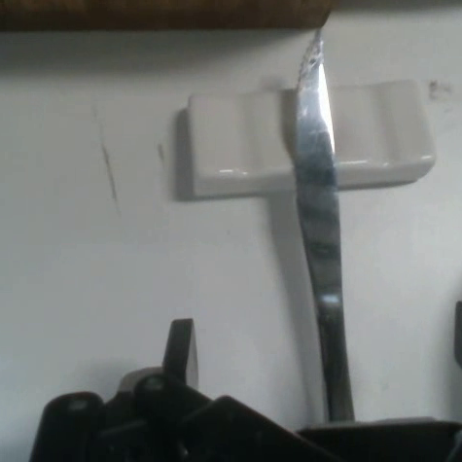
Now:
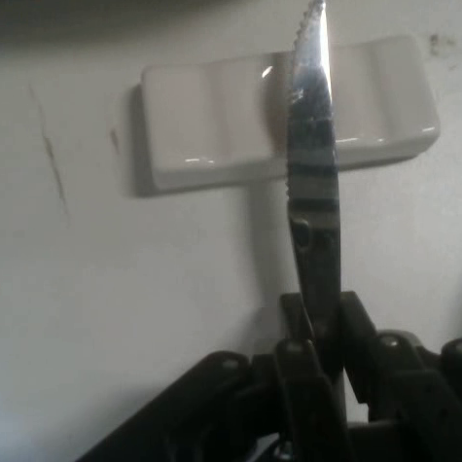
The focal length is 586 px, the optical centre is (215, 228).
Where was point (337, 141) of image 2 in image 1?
[349, 162]
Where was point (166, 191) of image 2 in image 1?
[202, 197]
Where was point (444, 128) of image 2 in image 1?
[440, 159]
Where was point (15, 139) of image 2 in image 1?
[78, 148]
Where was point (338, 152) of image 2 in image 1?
[350, 171]
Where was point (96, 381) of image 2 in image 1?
[135, 354]
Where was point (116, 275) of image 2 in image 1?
[156, 266]
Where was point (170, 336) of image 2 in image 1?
[200, 319]
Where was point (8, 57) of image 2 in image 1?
[76, 81]
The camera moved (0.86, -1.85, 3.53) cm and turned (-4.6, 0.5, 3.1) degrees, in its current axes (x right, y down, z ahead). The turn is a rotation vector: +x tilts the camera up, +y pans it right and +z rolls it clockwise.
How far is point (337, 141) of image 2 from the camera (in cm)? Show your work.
Match in image 1: (349, 162)
Lens distortion: small
Without the rotation = (349, 162) rotated by (4.6, -0.5, -3.1) degrees = (340, 107)
Shift in y = 107 − 141 = -34 px
Pixels from centre = 107 − 228 = -121 px
Depth = (focal length × move down − pixels from centre × move ahead) ÷ shift = (586 × (-1.85) − (-121) × 3.53) ÷ (-34) = (-1084.1 − (-427.13)) ÷ (-34) = -656.97 ÷ (-34) = 19.3 cm
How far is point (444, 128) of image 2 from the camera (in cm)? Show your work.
Match in image 1: (440, 159)
Lens distortion: small
Without the rotation = (440, 159) rotated by (4.6, -0.5, -3.1) degrees = (432, 99)
Shift in y = 99 − 128 = -29 px
Pixels from centre = 99 − 228 = -129 px
Depth = (focal length × move down − pixels from centre × move ahead) ÷ shift = (586 × (-1.85) − (-129) × 3.53) ÷ (-29) = (-1084.1 − (-455.37)) ÷ (-29) = -628.73 ÷ (-29) = 21.7 cm
